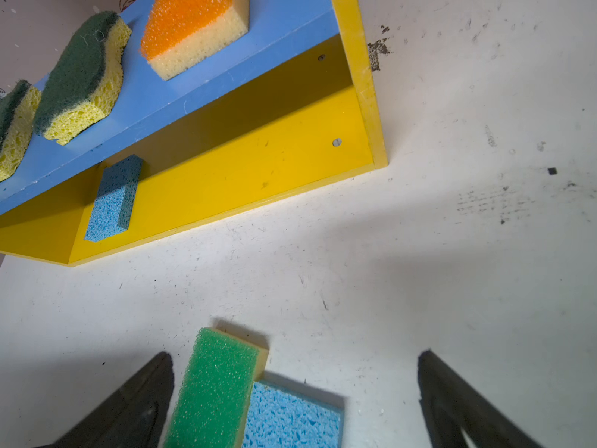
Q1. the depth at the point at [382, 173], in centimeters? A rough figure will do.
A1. 24

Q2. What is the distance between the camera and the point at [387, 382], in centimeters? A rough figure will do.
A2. 19

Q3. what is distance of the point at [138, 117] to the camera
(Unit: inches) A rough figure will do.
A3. 7

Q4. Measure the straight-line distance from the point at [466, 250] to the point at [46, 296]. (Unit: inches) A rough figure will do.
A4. 24

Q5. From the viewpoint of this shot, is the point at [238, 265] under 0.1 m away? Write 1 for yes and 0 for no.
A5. 0

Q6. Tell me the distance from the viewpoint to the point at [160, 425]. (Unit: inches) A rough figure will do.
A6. 3

